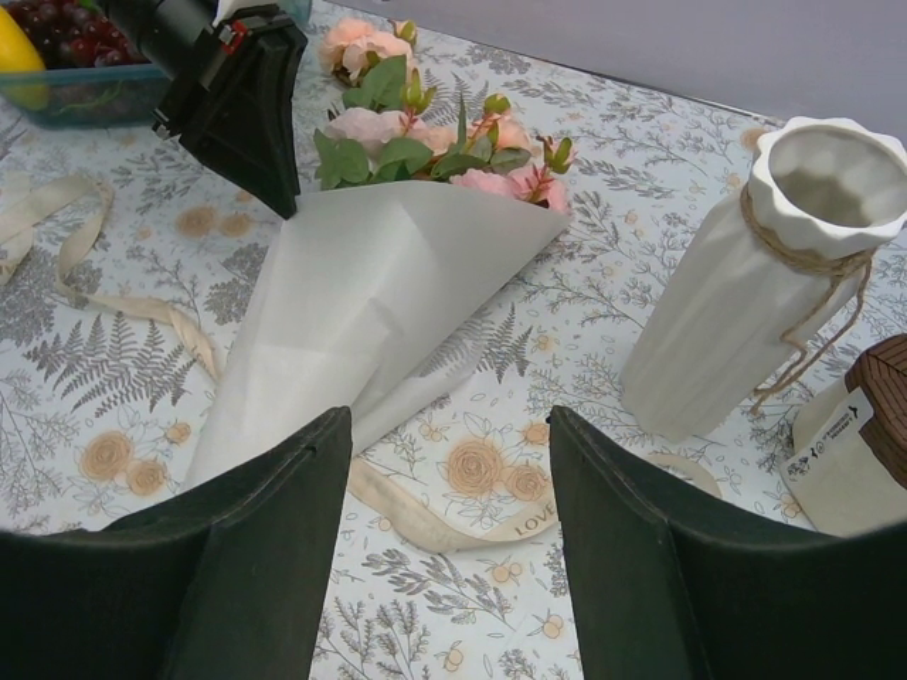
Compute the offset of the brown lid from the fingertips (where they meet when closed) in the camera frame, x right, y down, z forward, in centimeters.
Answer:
(25.7, -0.6, 18.0)
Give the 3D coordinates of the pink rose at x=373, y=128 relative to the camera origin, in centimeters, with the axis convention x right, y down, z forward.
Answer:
(-7.1, -19.2, 48.7)
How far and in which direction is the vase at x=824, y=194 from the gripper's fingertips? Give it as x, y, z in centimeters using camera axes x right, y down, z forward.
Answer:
(18.0, -9.2, 11.6)
